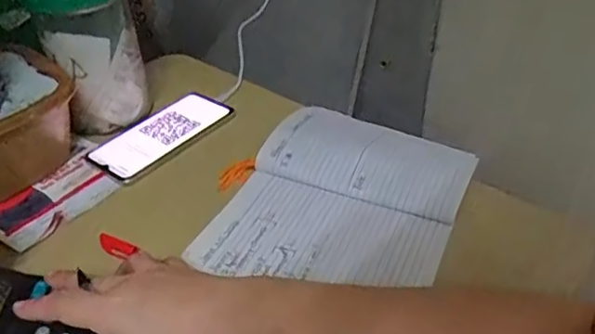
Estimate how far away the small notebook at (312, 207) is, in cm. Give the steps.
Opposite edges: (182, 252), (443, 252)
Physical size across the view ≈ 24.4 cm
Size in pixels = 443 - 182 = 261 px
Focal length ≈ 560 px
Depth = focal length × physical size / size in pixels = 560 × 24.4 / 261 = 52.4 cm
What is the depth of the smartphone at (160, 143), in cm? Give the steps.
Opposite edges: (104, 170), (218, 101)
Physical size across the view ≈ 14.4 cm
Size in pixels = √((218 - 104)² + (170 - 101)²) = 133 px
Depth = focal length × physical size / size in pixels = 560 × 14.4 / 133 = 60.6 cm
